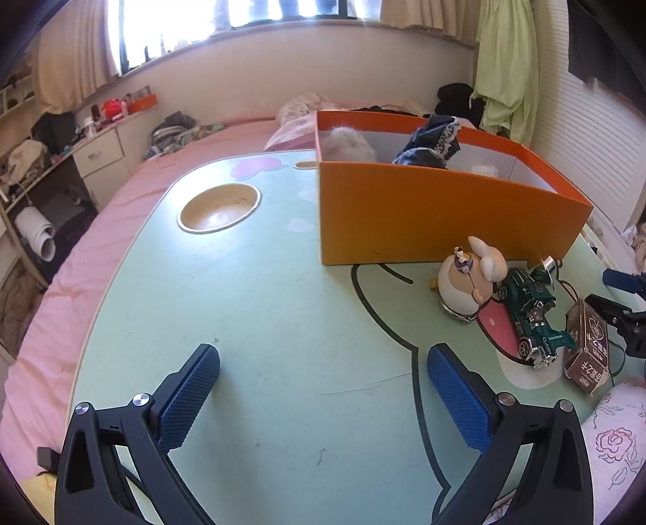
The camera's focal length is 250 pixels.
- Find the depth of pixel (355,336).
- 11.9 cm
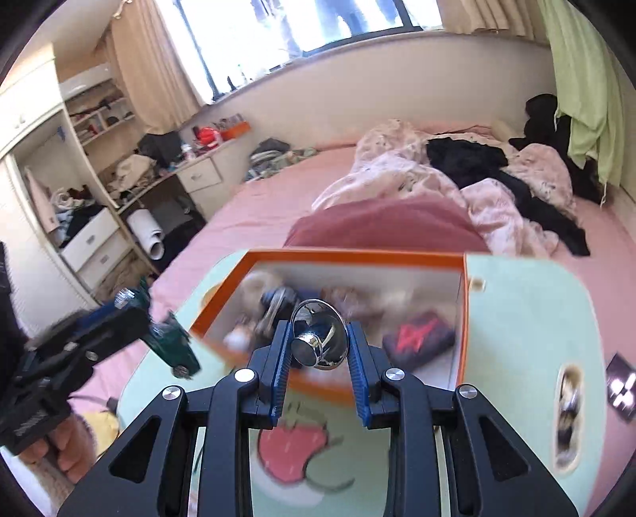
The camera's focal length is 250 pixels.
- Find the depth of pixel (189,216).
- 146.1 cm
